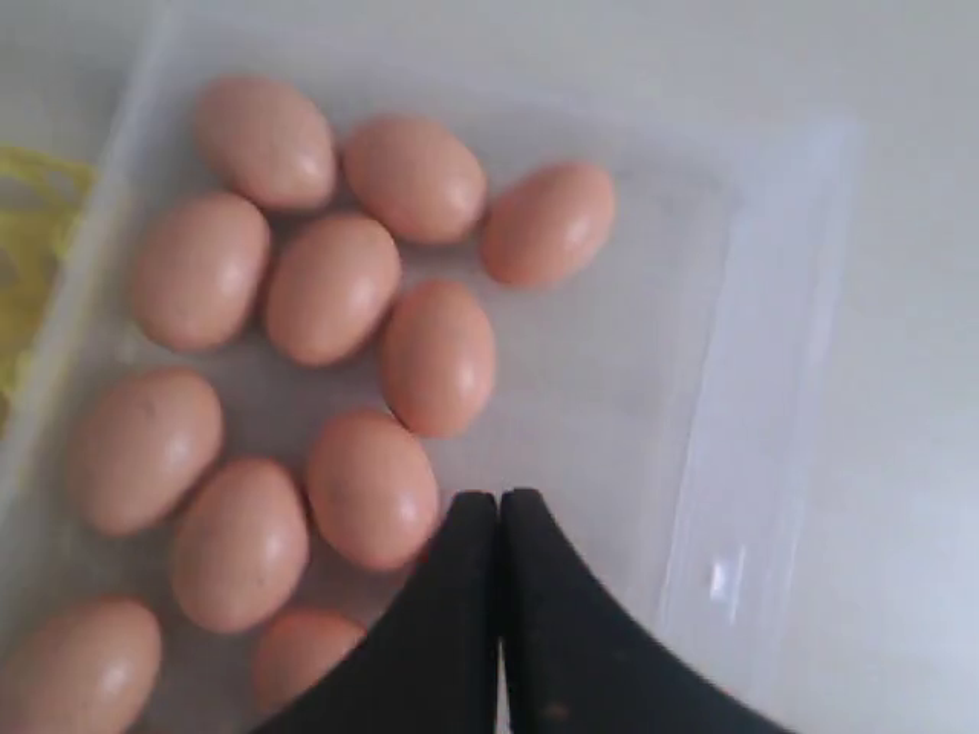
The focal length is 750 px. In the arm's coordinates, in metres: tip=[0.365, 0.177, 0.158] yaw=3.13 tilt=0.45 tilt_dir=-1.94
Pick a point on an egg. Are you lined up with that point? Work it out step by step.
Egg: at (370, 490)
Spot straight below the gripper: (417, 463)
Error right in the image ≈ -0.015 m
Error up in the image ≈ -0.007 m
Image right, in the arm's axes = (cos(yaw), sin(yaw)) = (cos(3.13), sin(3.13)) = (-1.000, 0.012)
Image up, in the arm's axes = (-sin(yaw), cos(yaw)) = (-0.012, -1.000)
Move = error right × image right + error up × image up = -0.015 × (-1.000, 0.012) + (-0.007) × (-0.012, -1.000) = (0.015, 0.007) m
Target = tip + move = (0.365, 0.177) + (0.015, 0.007) = (0.380, 0.184) m
Distance to move = √(0.015² + 0.007²) = 0.017 m
Lined up (within 0.02 m)? 0.017 < 0.02, so yes
